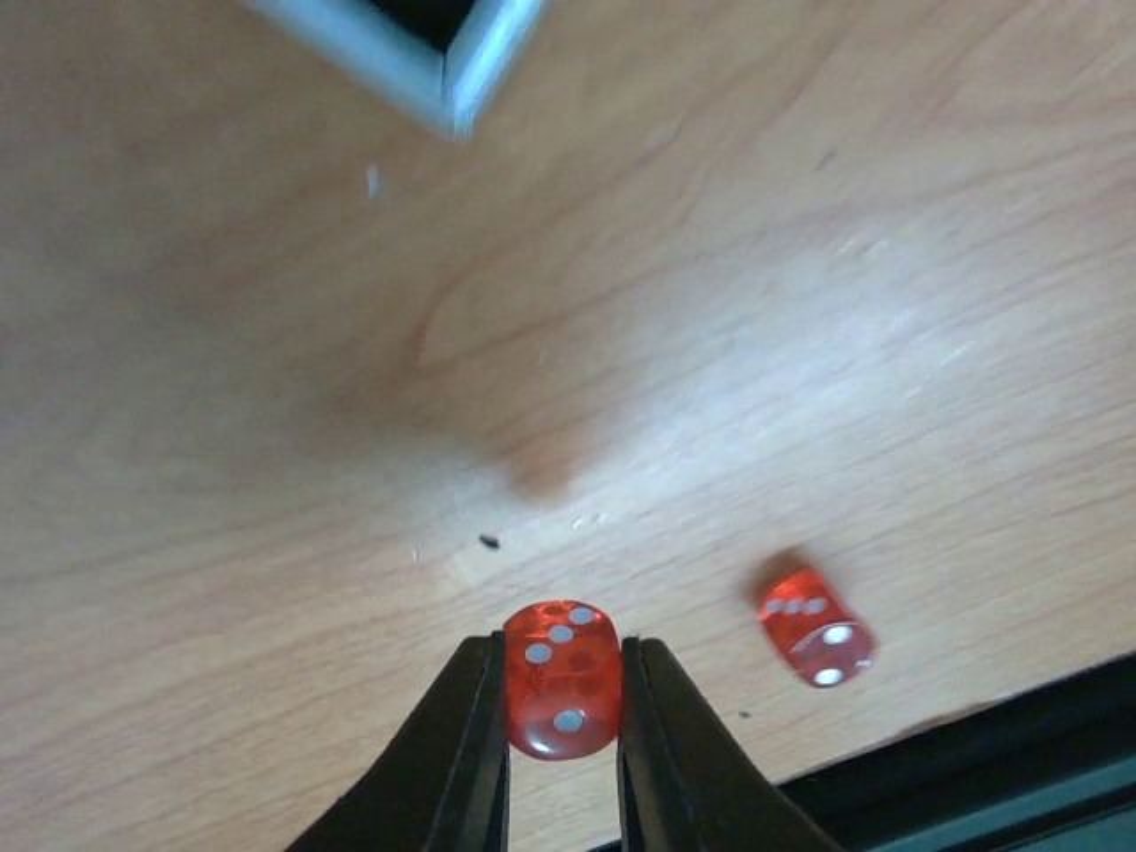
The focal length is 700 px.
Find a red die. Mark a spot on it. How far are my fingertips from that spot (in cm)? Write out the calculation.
Where the fingertips would meet: pixel (566, 679), depth ~ 9.5 cm
Red die: pixel (561, 643), depth ~ 9.4 cm
Forward = object depth - fingertip depth = 9.4 - 9.5 = -0.1 cm
Right of the fingertips ~ -0.1 cm
Down from the fingertips ~ -0.5 cm
Total distance = sqrt(forward**2 + right**2 + down**2) = sqrt((-0.1)**2 + (-0.1)**2 + (-0.5)**2) = 0.5 cm
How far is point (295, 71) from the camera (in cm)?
10.0
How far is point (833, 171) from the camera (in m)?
0.11
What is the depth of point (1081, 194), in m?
0.12
